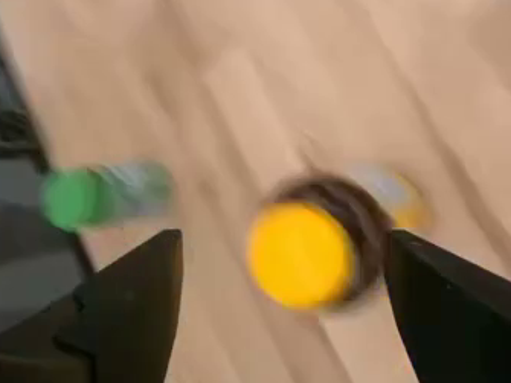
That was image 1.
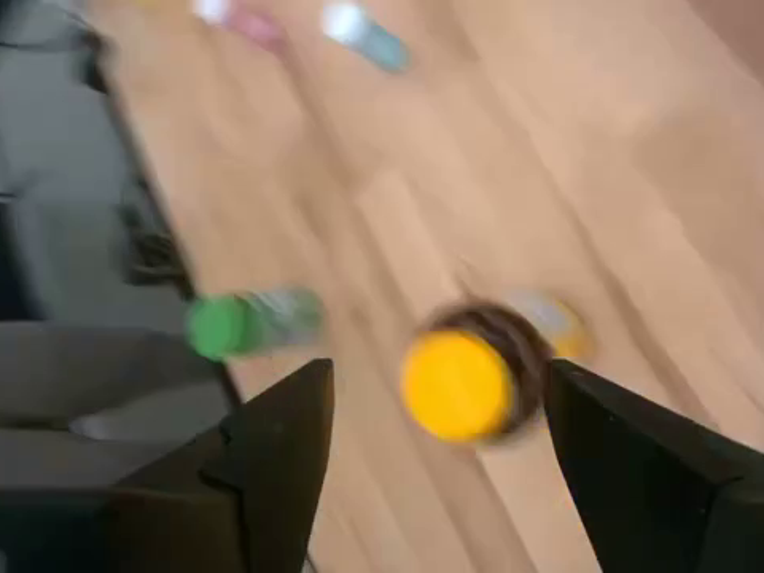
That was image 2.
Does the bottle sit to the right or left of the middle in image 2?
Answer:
Left
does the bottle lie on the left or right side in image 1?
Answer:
Left
